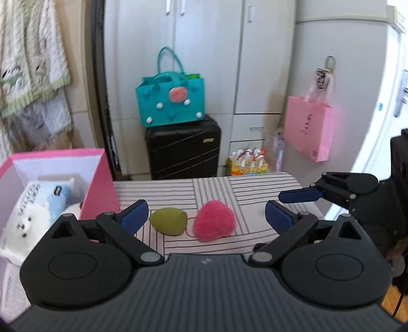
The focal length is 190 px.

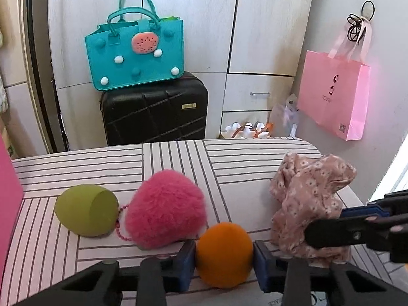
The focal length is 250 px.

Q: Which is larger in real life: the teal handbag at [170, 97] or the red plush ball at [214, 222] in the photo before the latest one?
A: The teal handbag
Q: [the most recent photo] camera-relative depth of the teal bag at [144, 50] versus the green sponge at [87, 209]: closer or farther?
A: Farther
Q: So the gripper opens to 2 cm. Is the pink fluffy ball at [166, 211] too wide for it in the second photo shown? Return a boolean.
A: True
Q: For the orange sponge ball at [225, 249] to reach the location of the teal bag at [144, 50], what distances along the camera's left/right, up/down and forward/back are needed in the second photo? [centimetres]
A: Left: 22.7 cm, then up: 43.6 cm, then forward: 47.0 cm
